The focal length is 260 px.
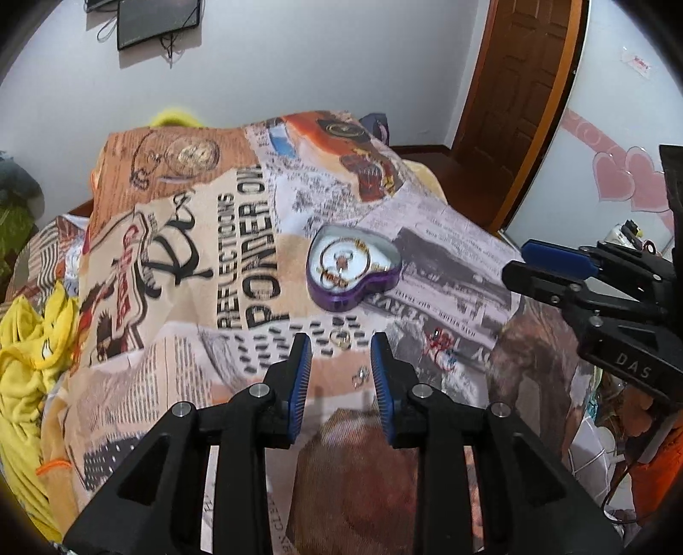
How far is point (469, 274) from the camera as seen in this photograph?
298 mm

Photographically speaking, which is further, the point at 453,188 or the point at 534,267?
the point at 453,188

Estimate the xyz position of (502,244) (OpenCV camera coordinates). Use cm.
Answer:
(25.3, -4.9, 35.8)

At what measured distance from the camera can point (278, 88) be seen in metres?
1.097

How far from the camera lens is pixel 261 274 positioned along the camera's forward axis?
264 mm

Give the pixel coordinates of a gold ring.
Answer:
[342, 340]

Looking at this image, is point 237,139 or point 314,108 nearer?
point 237,139

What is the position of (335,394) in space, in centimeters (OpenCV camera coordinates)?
(-0.6, 9.2, 18.9)

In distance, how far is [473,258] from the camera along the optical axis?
12.67 inches

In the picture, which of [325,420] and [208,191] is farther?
[208,191]

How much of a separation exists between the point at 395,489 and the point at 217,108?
1489mm

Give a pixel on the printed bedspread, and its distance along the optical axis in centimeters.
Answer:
[179, 376], 15.7 centimeters

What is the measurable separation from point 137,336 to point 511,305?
1.327 feet

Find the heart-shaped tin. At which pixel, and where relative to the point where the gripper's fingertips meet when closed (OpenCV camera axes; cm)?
(353, 273), offset (1.1, -3.6, 13.2)

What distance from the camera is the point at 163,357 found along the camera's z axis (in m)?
0.161

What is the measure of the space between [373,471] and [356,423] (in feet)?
0.134

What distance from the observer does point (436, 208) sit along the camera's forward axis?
40.7 centimetres

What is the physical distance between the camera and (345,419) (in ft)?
0.564

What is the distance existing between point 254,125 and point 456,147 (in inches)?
71.98

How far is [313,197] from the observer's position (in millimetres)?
364
